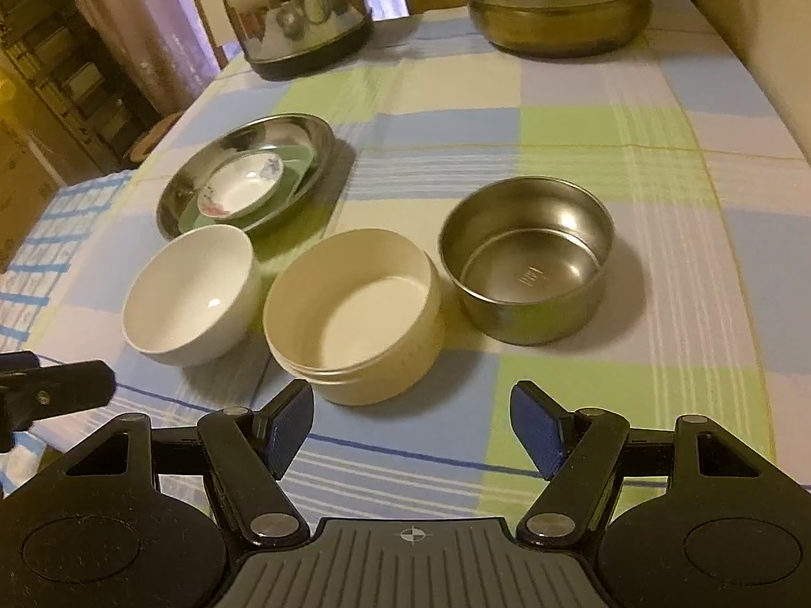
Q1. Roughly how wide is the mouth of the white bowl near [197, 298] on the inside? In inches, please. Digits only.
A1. 4.6

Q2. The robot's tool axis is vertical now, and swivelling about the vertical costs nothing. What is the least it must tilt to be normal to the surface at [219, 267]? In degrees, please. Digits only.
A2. 38

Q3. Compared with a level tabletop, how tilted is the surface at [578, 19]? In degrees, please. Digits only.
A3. 89

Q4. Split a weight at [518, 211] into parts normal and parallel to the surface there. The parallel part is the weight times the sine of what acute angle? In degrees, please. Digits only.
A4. 79

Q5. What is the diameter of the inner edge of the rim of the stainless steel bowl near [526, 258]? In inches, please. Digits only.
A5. 4.2

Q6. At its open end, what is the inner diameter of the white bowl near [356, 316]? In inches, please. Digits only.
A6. 4.3

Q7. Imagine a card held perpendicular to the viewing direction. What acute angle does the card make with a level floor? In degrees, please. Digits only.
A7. 39

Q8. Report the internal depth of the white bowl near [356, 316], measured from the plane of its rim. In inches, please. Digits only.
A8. 2.0

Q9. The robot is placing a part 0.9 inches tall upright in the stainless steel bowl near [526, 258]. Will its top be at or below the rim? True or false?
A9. True

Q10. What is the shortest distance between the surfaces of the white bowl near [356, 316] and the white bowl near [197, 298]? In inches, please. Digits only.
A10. 0.6

